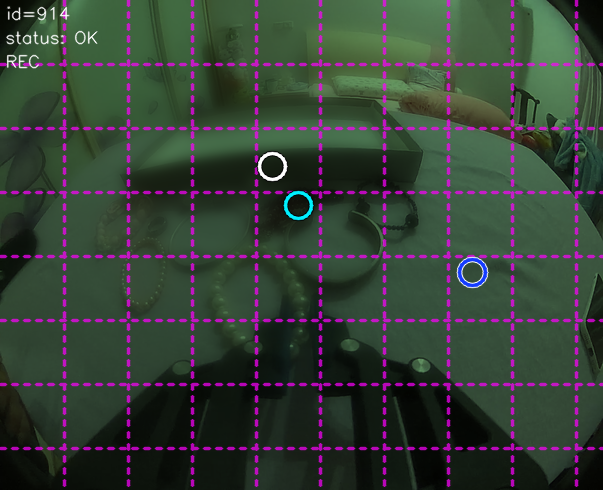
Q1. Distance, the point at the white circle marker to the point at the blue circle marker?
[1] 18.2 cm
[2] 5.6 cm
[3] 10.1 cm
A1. [1] 18.2 cm

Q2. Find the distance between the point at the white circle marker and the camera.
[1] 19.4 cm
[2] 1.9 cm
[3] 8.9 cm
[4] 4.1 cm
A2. [1] 19.4 cm

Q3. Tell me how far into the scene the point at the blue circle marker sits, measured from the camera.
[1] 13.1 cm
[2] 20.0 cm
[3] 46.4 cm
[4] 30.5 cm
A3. [1] 13.1 cm

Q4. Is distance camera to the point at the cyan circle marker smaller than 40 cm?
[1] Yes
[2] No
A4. [1] Yes

